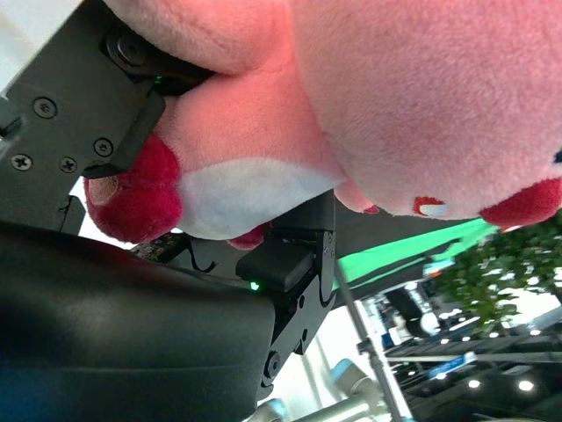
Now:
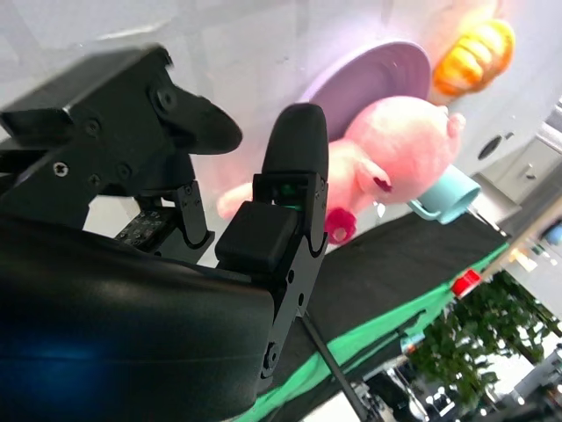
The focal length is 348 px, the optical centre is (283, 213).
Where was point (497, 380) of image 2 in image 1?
[516, 312]
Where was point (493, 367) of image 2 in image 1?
[517, 301]
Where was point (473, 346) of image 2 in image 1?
[502, 278]
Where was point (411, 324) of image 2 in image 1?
[440, 251]
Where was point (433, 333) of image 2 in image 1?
[463, 259]
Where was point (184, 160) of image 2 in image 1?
moved
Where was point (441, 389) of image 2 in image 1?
[456, 310]
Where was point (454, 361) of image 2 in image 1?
[477, 289]
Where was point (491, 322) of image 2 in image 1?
[529, 258]
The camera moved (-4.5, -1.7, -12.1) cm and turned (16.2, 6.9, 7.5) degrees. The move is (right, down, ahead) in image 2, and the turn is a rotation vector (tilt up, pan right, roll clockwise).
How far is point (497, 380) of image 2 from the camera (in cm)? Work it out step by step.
Same point in image 1: (516, 312)
Lens distortion: small
Without the rotation = (516, 312) rotated by (-16.2, -6.9, -7.5) degrees = (499, 386)
Shift in y = 386 − 380 = 6 px, too small to triangulate
Depth ≈ 310.7 cm
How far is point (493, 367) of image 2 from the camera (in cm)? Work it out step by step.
Same point in image 1: (517, 301)
Lens distortion: small
Without the rotation = (517, 301) rotated by (-16.2, -6.9, -7.5) degrees = (496, 374)
Shift in y = 374 − 367 = 7 px, too small to triangulate
Depth ≈ 315.2 cm
